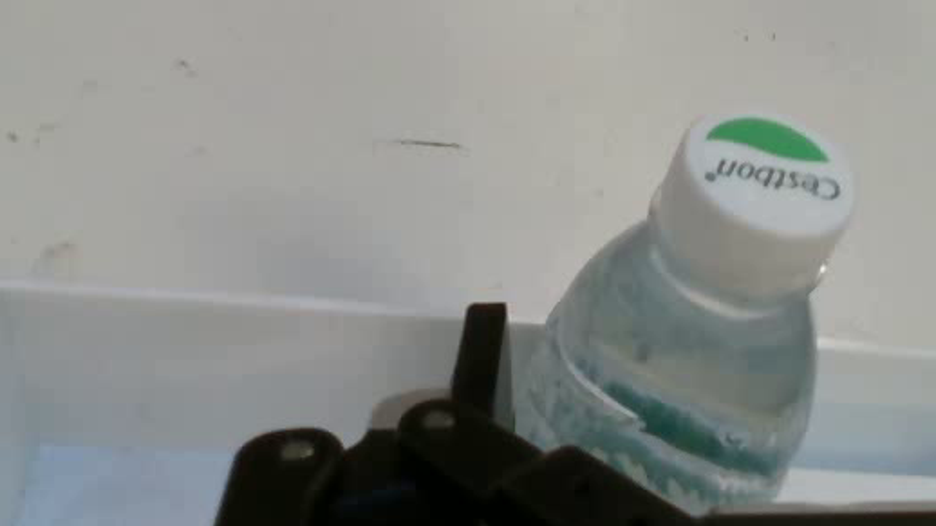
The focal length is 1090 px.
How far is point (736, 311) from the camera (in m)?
0.198
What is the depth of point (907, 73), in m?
0.542
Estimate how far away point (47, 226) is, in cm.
38.5
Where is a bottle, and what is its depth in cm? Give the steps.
Location: (673, 367)
Opposite edges: (596, 254), (813, 348)
Apparent size = √((813 − 596)² + (348 − 254)²) = 236 px
Physical size ≈ 4.6 cm
Distance from the camera = focal length × physical size ÷ apparent size = 1090 × 4.6 ÷ 236 = 21.2 cm
